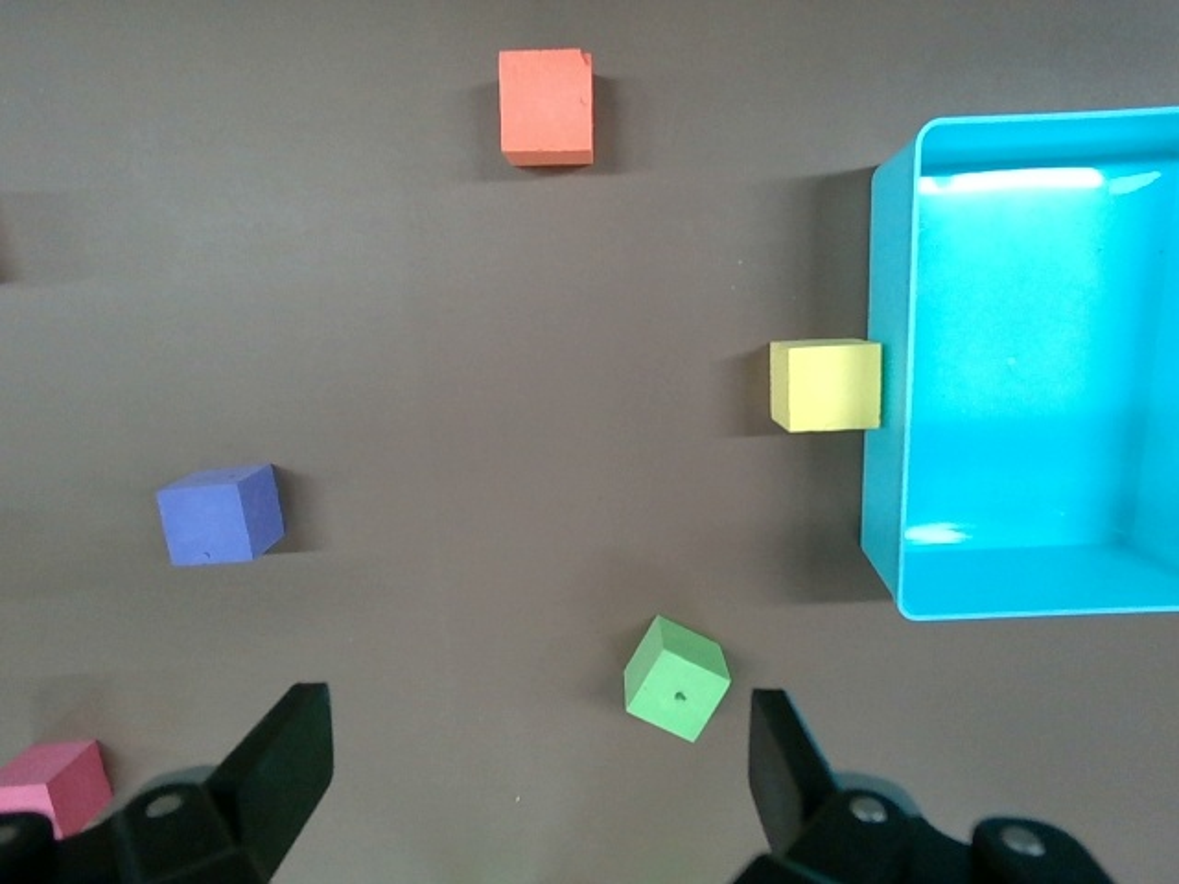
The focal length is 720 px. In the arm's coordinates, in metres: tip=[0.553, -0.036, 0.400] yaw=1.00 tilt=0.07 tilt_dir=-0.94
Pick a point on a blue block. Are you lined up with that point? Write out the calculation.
Blue block: pixel (218, 514)
Where the gripper would land: (588, 427)
Offset right in the image ≈ -0.272 m
Offset up in the image ≈ -0.051 m
Image right, in the arm's axes = (cos(yaw), sin(yaw)) = (cos(1.00), sin(1.00)) = (0.540, 0.841)
Image up, in the arm's axes = (-sin(yaw), cos(yaw)) = (-0.841, 0.540)
Move = offset right × image right + offset up × image up = -0.272 × (0.540, 0.841) + (-0.051) × (-0.841, 0.540) = (-0.104, -0.256) m
New position = tip + move = (0.553, -0.036) + (-0.104, -0.256) = (0.449, -0.292) m
Length of the move = √((-0.104)² + (-0.256)²) = 0.276 m
Lined up (within 0.02 m)? 0.276 ≥ 0.02, so no
